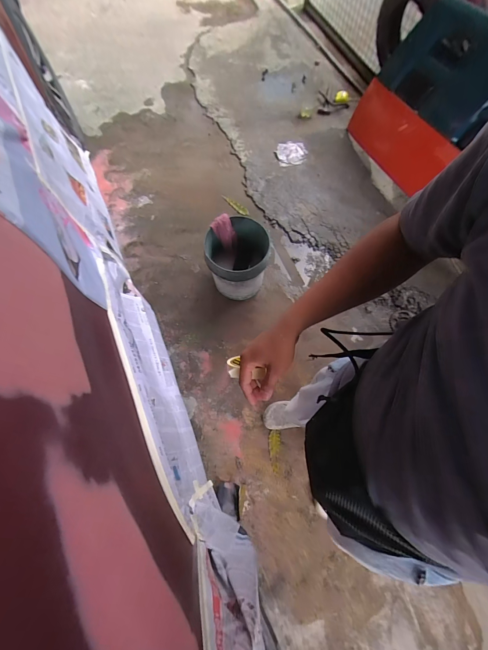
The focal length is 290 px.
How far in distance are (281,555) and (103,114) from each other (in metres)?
3.001

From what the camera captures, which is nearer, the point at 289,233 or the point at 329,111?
the point at 289,233

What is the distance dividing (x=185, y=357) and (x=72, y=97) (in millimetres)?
2198

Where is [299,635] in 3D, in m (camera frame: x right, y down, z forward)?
(0.212, 1.185, 1.096)

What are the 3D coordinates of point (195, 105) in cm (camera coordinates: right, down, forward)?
(-36.8, -167.4, 219.3)

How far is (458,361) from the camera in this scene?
24.1 cm

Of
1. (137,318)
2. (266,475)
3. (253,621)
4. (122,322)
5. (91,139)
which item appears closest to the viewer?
(253,621)

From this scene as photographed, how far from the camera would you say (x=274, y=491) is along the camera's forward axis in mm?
1254

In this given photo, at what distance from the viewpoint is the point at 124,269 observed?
1.162m

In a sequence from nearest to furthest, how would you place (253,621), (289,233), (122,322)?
(253,621) < (122,322) < (289,233)

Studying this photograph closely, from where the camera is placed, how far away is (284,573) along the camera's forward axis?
115.3 centimetres

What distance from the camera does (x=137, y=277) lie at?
1656 millimetres

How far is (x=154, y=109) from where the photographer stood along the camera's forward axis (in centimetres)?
216.1

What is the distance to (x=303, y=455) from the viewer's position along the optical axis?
129.8 cm

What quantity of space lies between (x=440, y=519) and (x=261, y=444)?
1128 millimetres

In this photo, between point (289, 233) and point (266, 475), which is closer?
point (266, 475)

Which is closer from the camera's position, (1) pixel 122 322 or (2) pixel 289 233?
(1) pixel 122 322

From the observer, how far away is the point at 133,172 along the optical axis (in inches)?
78.62

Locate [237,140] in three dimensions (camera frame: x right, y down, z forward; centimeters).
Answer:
(-4.6, -132.6, 206.6)

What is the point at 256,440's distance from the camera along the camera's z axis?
1.334 meters

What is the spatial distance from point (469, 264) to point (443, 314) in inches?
1.93

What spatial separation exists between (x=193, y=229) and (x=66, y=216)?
1009 mm

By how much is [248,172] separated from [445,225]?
1921 mm
